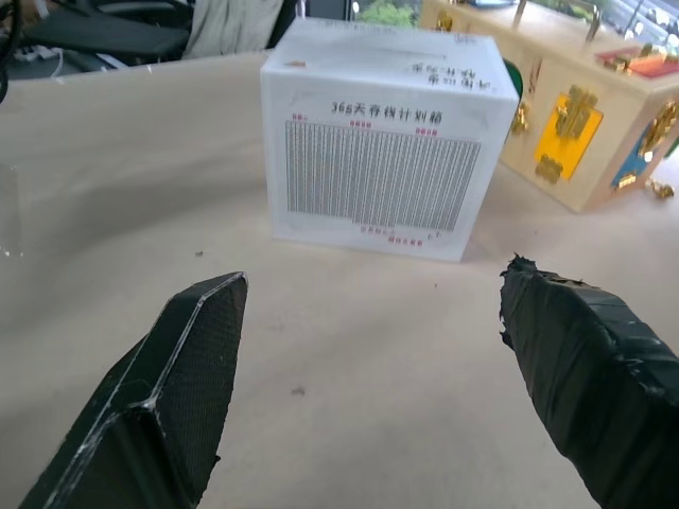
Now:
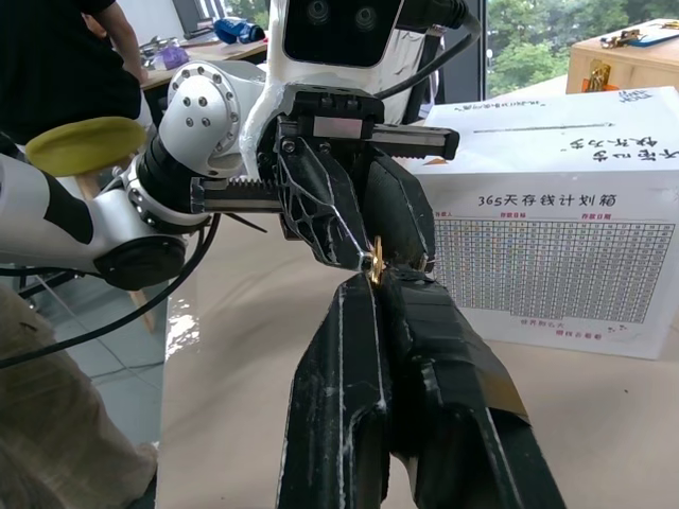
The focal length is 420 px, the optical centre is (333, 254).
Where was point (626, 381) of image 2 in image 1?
[436, 278]
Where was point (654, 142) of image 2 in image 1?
[473, 74]
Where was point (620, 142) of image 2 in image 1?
[449, 70]
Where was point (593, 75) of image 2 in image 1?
[439, 25]
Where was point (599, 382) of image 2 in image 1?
[417, 279]
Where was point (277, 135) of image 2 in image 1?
out of view
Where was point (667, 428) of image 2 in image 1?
[459, 311]
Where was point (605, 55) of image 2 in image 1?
[449, 8]
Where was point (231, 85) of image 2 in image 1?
out of view
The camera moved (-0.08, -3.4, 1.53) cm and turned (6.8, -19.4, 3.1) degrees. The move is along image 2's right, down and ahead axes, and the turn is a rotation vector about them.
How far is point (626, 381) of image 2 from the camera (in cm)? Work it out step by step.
Same point in image 1: (436, 278)
Lens distortion: small
Without the rotation = (436, 278) rotated by (-6.8, 19.4, -3.1) degrees = (614, 326)
Parallax in y = 326 - 381 = -55 px
Pixels from centre = 326 - 254 = 72 px
Depth = (focal length · move down - pixels from centre · move ahead) / parallax = (420 · (-3.4) - 72 · 1.53) / (-55) = (-1428 - 110.16) / (-55) = -1538.16 / (-55) = 28.0 cm
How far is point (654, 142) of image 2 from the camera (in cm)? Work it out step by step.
Same point in image 1: (473, 74)
Lens distortion: small
Without the rotation = (473, 74) rotated by (-6.8, 19.4, -3.1) degrees = (635, 91)
Parallax in y = 91 - 142 = -51 px
Pixels from centre = 91 - 254 = -163 px
Depth = (focal length · move down - pixels from centre · move ahead) / parallax = (420 · (-3.4) - (-163) · 1.53) / (-51) = (-1428 - (-249.39)) / (-51) = -1178.61 / (-51) = 23.1 cm
